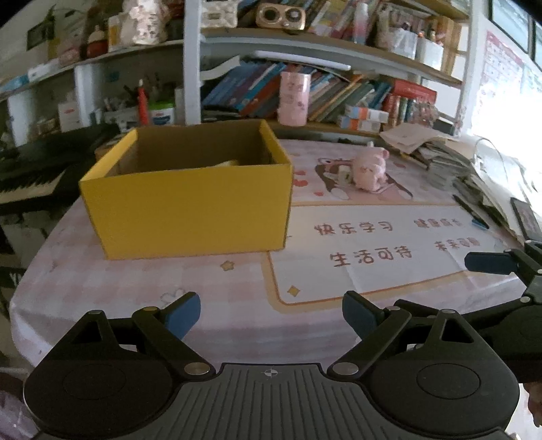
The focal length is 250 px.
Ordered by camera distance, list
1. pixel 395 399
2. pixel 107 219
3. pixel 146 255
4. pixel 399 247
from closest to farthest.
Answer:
pixel 395 399
pixel 107 219
pixel 146 255
pixel 399 247

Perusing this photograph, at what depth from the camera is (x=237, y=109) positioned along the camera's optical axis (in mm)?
711

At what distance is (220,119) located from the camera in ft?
2.25

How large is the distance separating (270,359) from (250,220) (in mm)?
151

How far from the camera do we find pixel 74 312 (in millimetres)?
211

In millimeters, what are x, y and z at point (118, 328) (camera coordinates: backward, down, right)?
(-80, 37, -60)

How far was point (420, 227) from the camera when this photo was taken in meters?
0.39

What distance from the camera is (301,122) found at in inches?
27.29

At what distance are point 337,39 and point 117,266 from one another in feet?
2.50

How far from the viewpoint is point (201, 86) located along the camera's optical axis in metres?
0.67

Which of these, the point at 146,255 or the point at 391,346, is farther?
the point at 146,255

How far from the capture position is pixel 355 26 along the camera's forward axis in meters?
0.55

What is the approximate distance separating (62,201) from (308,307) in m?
0.54

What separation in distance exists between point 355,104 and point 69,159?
88.0cm

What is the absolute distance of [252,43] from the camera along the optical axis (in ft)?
2.30

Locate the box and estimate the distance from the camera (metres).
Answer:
(190, 190), 0.245 metres

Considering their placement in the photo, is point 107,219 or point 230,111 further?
point 230,111

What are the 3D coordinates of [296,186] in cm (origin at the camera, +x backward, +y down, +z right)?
(-46.7, -8.7, 4.4)
